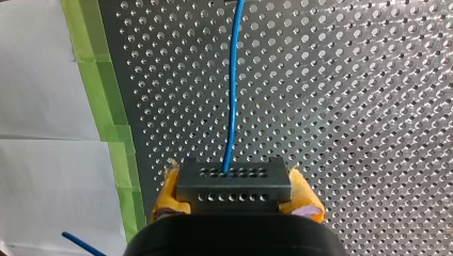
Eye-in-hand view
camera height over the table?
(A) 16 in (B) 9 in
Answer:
(A)
